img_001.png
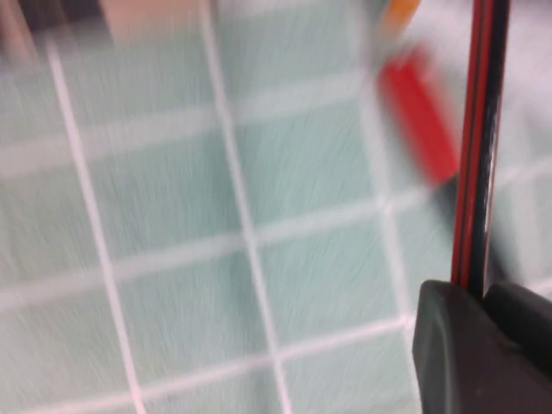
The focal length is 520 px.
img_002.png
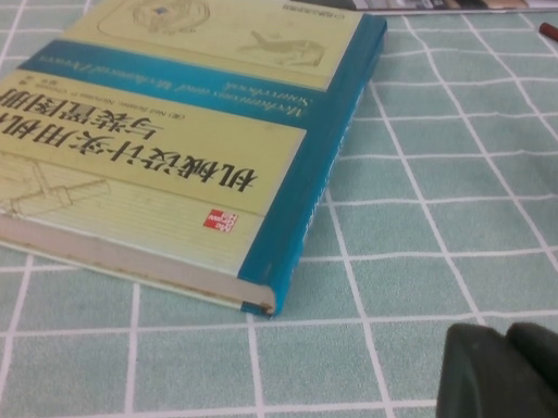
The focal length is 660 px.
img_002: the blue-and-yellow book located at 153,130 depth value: 0.344 m
